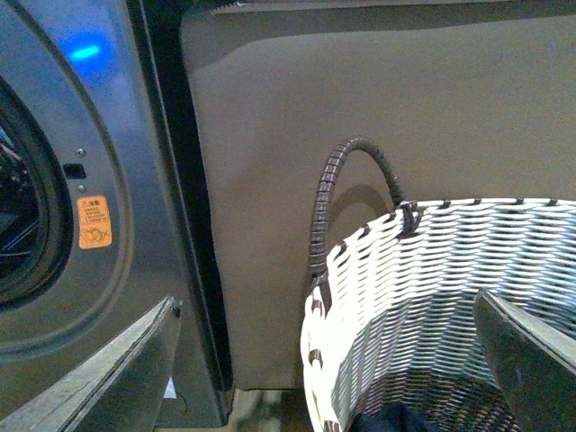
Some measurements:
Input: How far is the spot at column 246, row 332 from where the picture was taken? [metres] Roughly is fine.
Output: 0.48
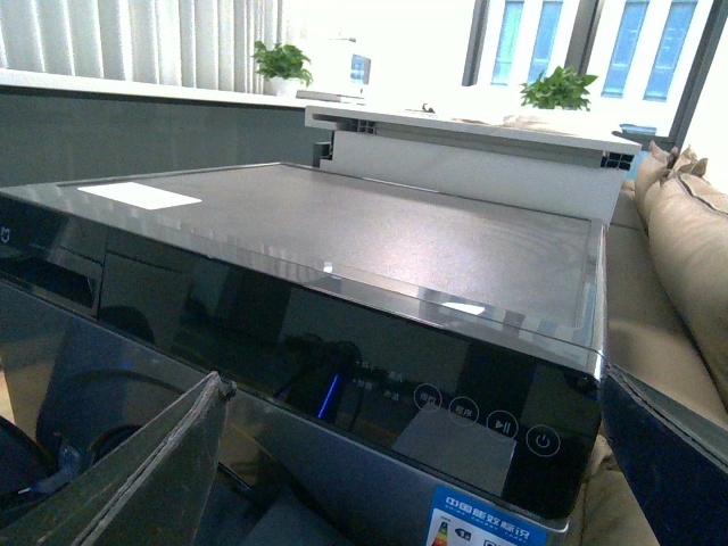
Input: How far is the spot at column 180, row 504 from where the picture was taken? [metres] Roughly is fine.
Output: 0.08
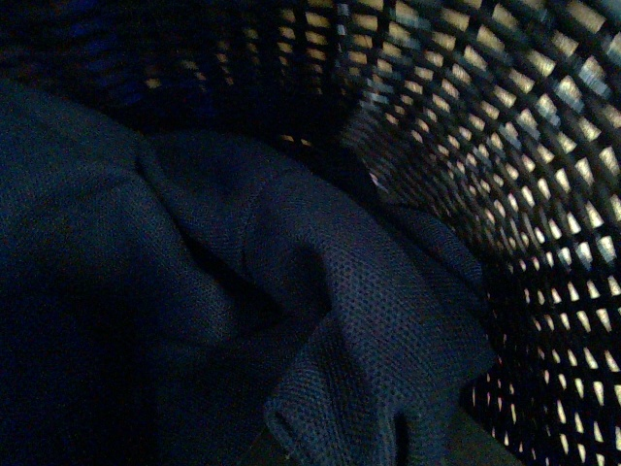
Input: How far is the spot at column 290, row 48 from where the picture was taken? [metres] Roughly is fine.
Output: 0.17
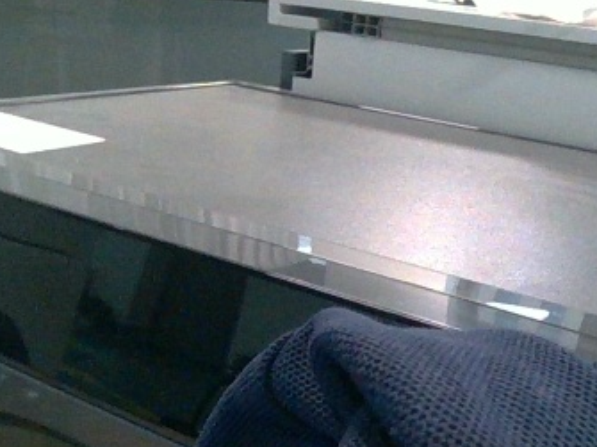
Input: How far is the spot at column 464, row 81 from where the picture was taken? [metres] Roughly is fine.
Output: 0.83
